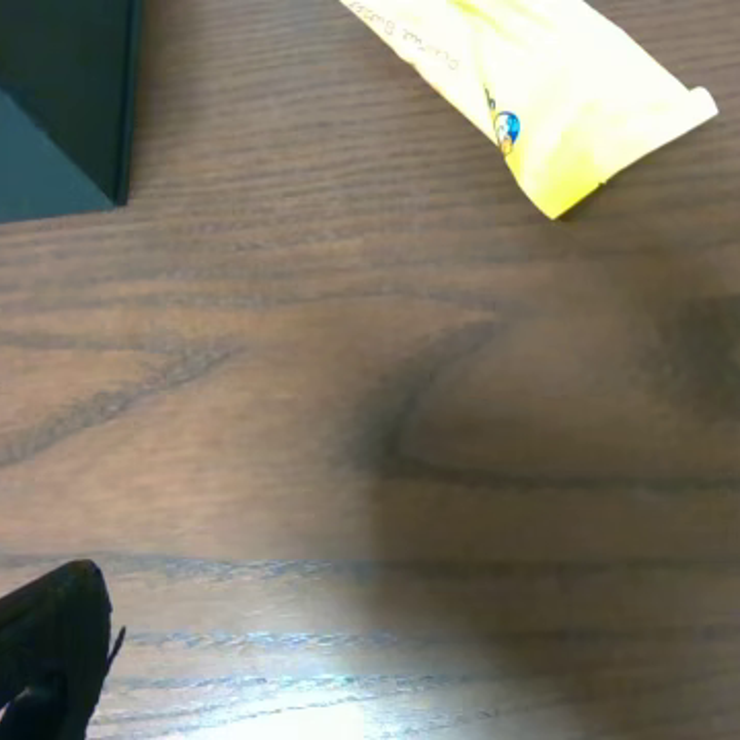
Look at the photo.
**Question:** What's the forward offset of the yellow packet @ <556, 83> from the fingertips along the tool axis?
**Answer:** Roughly 13.3 cm

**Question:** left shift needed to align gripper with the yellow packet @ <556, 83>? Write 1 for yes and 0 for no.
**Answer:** 0

